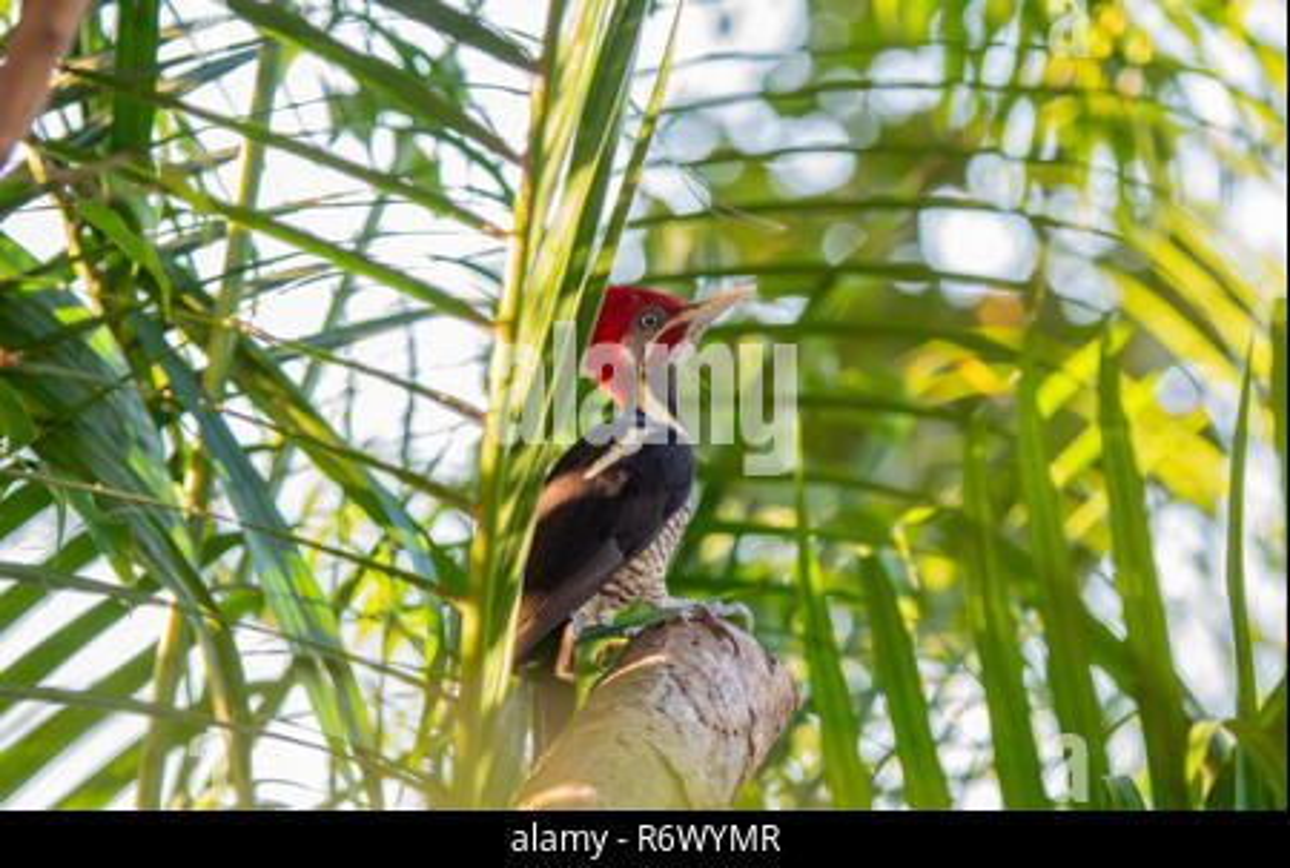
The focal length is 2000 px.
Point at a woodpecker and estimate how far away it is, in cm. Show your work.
Location: (612, 494)
Edge pixels: (537, 751), (669, 299)
Size in the image = sqrt((669 - 537)^2 + (751 - 299)^2) = 471 px
True size ≈ 26.0 cm
Distance from the camera = focal length * true size / size in the image = 2000 * 26.0 / 471 = 110.4 cm
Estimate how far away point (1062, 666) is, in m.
0.813
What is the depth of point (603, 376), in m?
1.272
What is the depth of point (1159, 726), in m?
0.813
